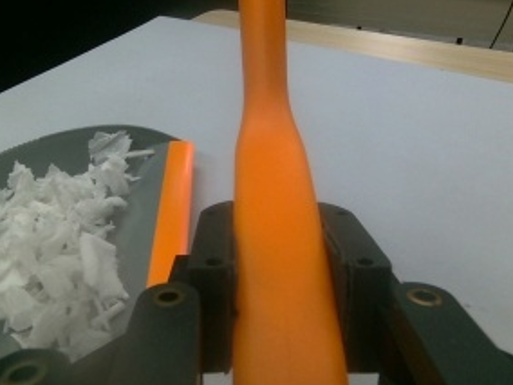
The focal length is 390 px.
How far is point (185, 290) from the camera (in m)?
0.073
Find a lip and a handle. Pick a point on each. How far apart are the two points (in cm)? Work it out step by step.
Lip: pixel (174, 212), depth ≈ 22.6 cm
Handle: pixel (282, 219), depth ≈ 9.6 cm
Gap in the image plane ≈ 4.8 cm
Depth gap = 22.6 − 9.6 = 13.0 cm
Distance = √(gap in the image plane² + depth gap²) = √(4.8² + 13.0²) = 13.9 cm
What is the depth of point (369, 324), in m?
0.078
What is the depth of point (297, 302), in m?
0.081
